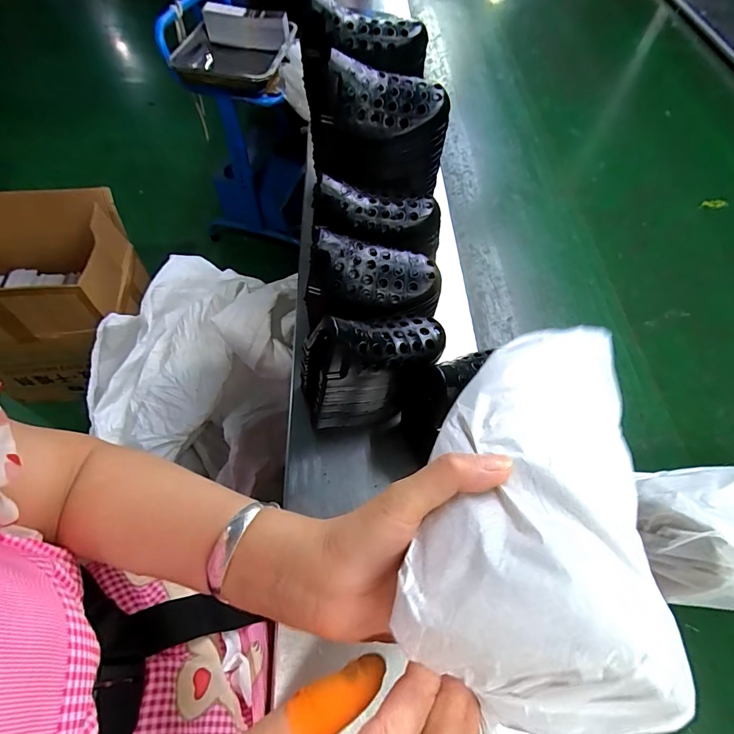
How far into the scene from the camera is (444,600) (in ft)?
0.559

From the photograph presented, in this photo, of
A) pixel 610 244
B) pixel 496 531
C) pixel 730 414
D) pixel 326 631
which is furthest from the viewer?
pixel 610 244

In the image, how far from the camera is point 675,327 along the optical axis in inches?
23.67

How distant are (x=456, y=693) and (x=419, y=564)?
52mm

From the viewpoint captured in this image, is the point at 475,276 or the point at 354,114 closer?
the point at 354,114

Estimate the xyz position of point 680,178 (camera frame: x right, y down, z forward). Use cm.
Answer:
(60.5, -36.4, 79.1)

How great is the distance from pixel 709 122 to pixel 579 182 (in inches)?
15.89

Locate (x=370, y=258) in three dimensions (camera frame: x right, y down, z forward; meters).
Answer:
(0.004, -0.117, 0.442)

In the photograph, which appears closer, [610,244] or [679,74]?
[610,244]

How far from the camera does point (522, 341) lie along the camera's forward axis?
28.0 cm

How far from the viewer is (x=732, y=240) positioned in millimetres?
697

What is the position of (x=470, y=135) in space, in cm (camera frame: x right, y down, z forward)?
(20.4, -45.6, 80.8)

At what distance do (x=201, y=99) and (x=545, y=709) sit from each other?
1472mm

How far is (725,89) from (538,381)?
1211mm

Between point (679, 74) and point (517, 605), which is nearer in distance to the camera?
point (517, 605)

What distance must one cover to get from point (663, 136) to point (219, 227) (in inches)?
53.41

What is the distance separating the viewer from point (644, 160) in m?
0.830

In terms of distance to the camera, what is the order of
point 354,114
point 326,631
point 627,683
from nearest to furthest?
point 627,683 → point 326,631 → point 354,114

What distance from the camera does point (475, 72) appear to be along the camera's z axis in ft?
3.084

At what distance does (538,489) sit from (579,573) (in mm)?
43

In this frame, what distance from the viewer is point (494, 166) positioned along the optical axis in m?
0.768

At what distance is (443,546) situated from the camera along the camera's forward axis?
18.9 centimetres

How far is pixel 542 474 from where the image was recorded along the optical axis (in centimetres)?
20.3
